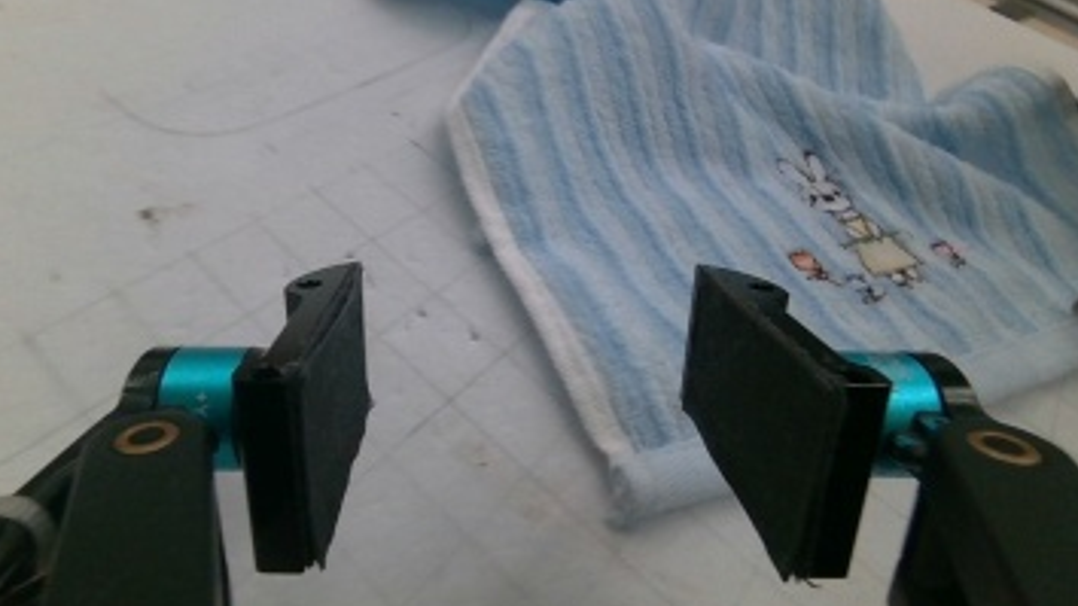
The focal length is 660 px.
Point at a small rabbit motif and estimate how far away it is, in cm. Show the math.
Position in the image: (887, 260)
Edge pixels: (792, 161), (910, 284)
Span in the image = √((910 - 792)² + (284 - 161)²) = 170 px
True span ≈ 5.6 cm
Distance = focal length × true span / span in the image = 660 × 5.6 / 170 = 21.7 cm
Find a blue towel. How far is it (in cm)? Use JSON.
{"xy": [692, 120], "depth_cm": 22.8}
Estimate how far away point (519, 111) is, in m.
0.21
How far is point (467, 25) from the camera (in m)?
0.27
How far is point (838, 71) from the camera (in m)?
0.27
